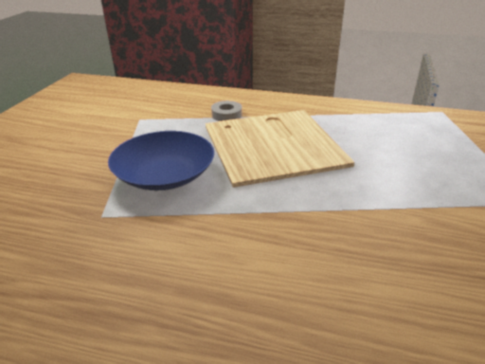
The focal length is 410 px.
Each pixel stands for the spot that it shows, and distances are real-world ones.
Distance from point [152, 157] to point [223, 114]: 7.6 inches
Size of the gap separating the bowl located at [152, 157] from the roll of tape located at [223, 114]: 5.1 inches
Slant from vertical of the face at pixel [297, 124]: 90°
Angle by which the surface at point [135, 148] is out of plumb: 40°
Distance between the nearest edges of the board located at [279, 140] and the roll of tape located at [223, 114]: 0.4 inches
